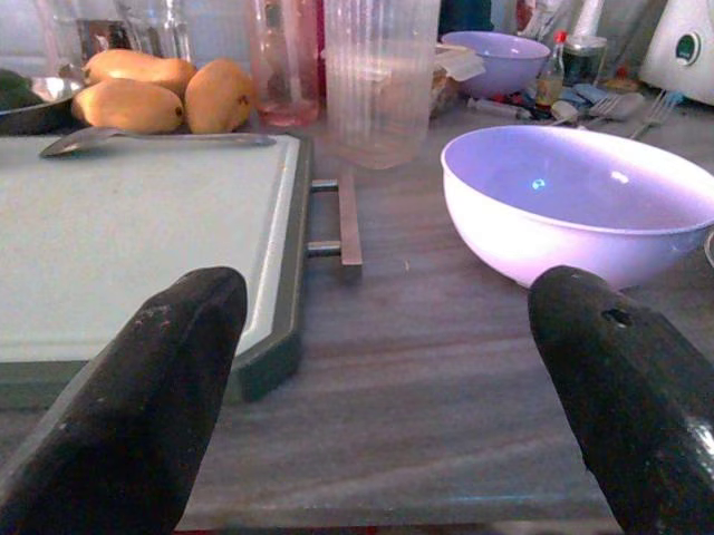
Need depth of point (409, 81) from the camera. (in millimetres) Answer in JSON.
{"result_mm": 358}
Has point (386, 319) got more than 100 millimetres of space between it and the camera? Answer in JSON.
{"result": true}
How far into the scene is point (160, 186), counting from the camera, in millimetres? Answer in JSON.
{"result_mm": 303}
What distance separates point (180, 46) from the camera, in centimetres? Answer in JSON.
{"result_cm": 52.0}
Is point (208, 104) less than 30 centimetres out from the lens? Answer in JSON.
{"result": false}
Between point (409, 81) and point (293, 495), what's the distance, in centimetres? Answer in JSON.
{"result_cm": 31.0}
